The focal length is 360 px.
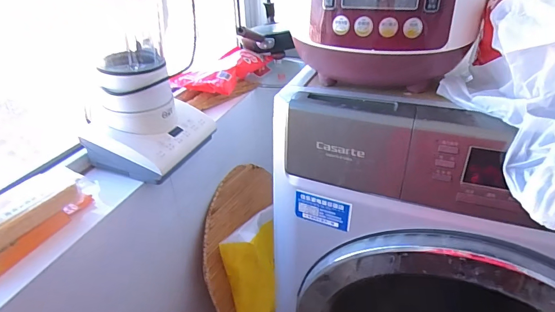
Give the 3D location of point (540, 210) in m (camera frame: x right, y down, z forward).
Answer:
(0.245, 0.051, 0.333)

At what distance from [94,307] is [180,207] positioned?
286 mm

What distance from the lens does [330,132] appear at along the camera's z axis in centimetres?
46.4

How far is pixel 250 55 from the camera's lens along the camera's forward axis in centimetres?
120.2

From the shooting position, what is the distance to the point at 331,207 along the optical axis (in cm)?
51.5

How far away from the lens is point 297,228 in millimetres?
567

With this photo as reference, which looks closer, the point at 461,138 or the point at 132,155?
the point at 461,138

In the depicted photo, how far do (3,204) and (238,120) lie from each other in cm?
67.4

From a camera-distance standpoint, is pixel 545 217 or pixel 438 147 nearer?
pixel 545 217

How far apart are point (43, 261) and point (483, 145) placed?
678 millimetres

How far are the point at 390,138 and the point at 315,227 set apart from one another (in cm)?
19.0

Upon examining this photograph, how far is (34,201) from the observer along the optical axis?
1.942 ft

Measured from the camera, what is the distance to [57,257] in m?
0.614

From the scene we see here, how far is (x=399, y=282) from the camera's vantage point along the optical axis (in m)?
1.086

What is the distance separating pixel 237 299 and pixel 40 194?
567 millimetres

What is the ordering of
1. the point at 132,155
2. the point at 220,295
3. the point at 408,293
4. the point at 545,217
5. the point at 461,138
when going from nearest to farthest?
1. the point at 545,217
2. the point at 461,138
3. the point at 132,155
4. the point at 220,295
5. the point at 408,293

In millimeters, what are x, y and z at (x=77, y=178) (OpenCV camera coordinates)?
(-377, 43, 673)

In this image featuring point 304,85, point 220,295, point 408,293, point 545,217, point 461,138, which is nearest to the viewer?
point 545,217

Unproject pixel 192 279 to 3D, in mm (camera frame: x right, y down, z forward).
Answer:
(-258, 374, 1087)

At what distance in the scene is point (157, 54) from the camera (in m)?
0.723

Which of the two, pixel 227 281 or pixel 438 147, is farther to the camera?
pixel 227 281

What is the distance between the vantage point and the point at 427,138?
1.356 ft

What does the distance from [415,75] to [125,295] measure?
0.816 m
